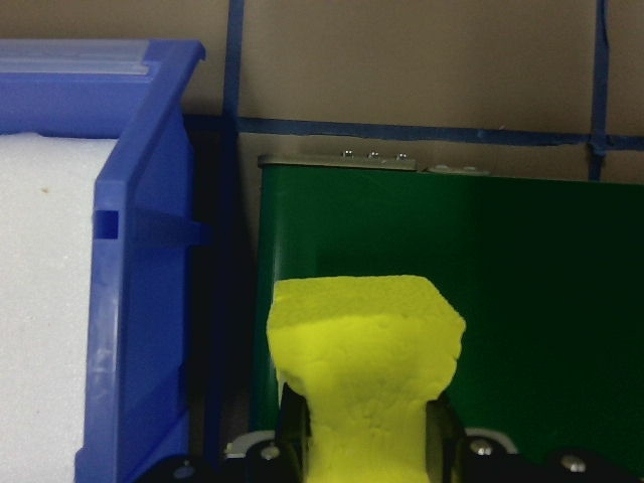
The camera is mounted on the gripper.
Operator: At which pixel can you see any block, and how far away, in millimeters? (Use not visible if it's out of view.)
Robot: x=361, y=371, 142 millimetres
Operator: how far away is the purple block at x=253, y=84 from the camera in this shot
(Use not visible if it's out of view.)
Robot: not visible
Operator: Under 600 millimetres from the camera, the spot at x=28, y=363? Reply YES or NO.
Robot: YES
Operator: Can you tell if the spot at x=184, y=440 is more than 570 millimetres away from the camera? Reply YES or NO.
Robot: NO
